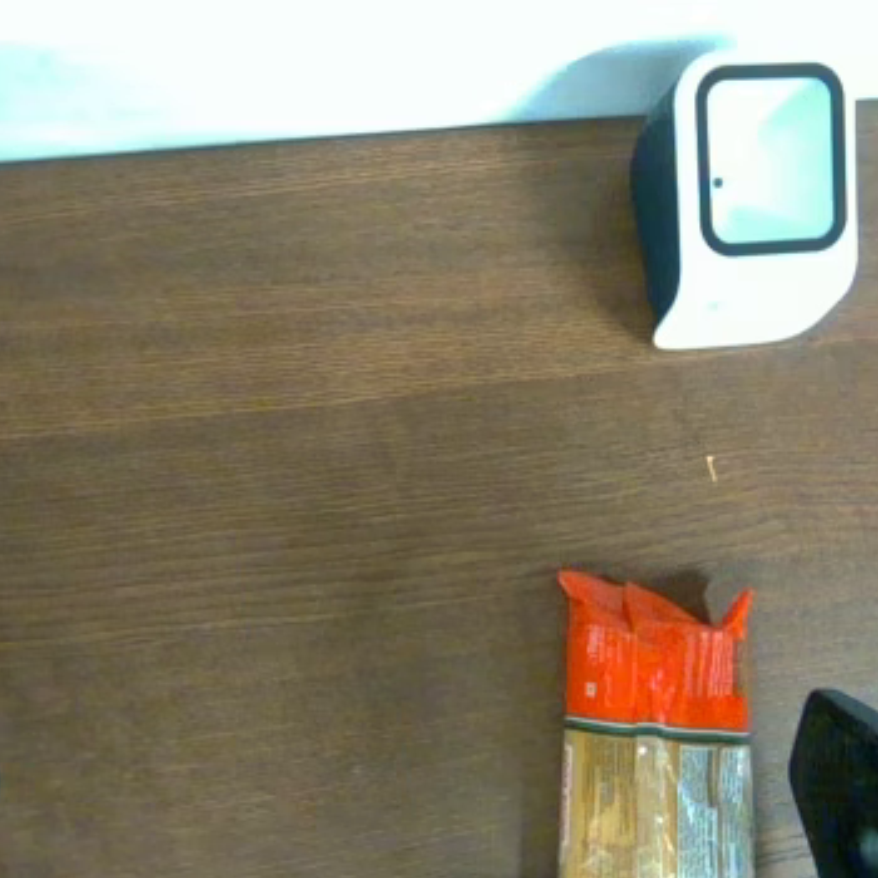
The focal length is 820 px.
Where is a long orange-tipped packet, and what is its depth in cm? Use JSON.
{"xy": [655, 839], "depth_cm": 34.5}
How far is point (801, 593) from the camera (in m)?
0.412
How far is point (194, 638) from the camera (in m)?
0.380
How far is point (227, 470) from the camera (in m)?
0.399
